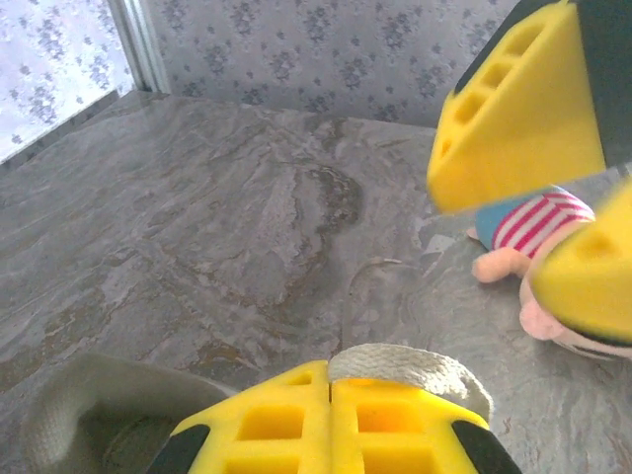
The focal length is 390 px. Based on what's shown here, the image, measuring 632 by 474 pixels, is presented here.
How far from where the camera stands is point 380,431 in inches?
2.82

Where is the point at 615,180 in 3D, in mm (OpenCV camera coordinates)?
(346, -67, 450)

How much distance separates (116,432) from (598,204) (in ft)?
1.589

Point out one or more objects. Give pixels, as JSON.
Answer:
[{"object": "lace", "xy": [410, 369]}]

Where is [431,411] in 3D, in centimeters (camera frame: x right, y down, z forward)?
(1.9, 3.0, 6.7)

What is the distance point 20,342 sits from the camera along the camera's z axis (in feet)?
0.971

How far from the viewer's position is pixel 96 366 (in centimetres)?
16.8

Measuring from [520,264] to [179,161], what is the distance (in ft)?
1.279

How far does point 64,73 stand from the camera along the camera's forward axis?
535mm

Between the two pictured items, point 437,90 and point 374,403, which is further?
point 437,90

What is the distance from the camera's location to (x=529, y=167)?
12.3 cm

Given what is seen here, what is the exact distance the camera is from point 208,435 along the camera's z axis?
0.061 meters

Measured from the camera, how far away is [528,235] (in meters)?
0.304

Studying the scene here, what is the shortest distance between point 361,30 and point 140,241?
1.374ft

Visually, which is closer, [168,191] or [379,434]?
[379,434]

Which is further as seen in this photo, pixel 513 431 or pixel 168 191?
pixel 168 191

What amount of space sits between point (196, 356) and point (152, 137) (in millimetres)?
345

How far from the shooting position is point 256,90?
25.86 inches
